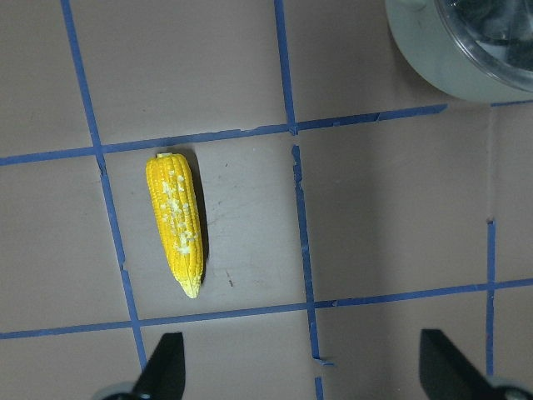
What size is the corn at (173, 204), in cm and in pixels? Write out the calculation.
Physical size ≈ 18.3 cm
Edges: (164, 154), (192, 298)
Apparent size = sqrt((192 - 164)^2 + (298 - 154)^2) = 147 px
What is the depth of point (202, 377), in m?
0.55
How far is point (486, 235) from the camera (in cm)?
49.3
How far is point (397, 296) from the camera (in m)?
0.51
